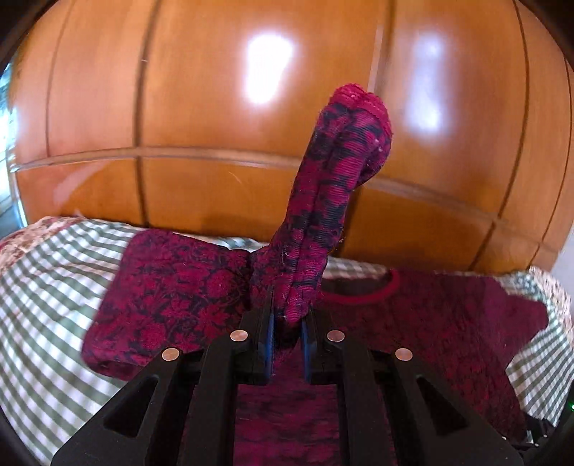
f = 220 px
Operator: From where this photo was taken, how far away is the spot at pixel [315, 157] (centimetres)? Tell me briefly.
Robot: Along the camera's viewing axis, the spot at pixel [315, 157] is 7.3 centimetres out.
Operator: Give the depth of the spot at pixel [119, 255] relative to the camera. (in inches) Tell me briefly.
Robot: From where the picture was taken, the spot at pixel [119, 255] is about 11.4 inches away.
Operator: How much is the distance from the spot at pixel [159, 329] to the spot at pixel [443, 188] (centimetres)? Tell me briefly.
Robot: Between the spot at pixel [159, 329] and the spot at pixel [443, 188], the distance is 48.9 centimetres.
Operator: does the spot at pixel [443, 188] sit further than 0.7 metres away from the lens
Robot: No.
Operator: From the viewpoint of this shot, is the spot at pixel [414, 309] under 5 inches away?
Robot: No.
